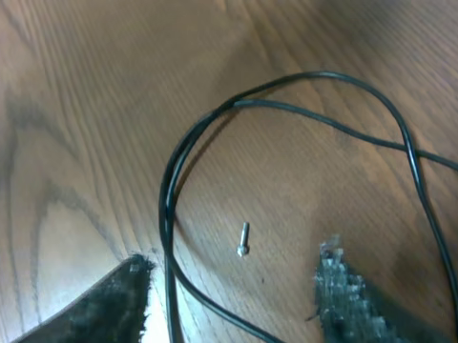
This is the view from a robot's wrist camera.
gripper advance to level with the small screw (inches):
4
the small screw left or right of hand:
right
